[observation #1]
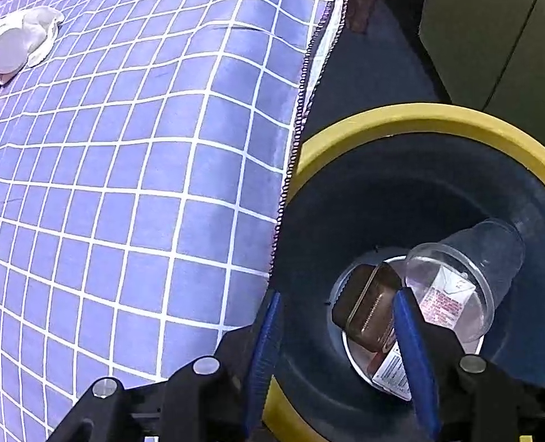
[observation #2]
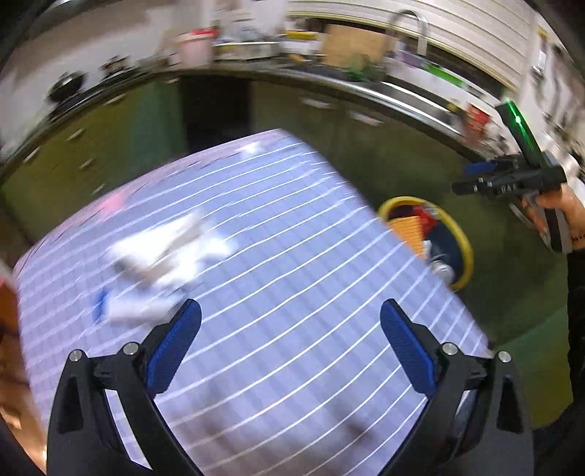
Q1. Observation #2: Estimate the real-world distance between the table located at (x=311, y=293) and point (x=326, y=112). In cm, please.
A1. 63.9 centimeters.

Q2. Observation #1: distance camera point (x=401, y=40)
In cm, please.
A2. 97.3 centimeters.

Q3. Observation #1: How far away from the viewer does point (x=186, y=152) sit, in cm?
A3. 15.7 centimeters.

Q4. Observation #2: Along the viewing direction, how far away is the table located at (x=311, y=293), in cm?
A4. 23.7 centimeters.

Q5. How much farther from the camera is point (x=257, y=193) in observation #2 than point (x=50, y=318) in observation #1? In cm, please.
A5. 17.5 centimeters.

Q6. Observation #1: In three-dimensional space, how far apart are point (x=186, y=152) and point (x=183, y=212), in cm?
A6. 2.9 centimeters.

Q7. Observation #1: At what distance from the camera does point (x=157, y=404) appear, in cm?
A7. 7.0 centimeters.

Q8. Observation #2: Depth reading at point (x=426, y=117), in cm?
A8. 49.7 centimeters.

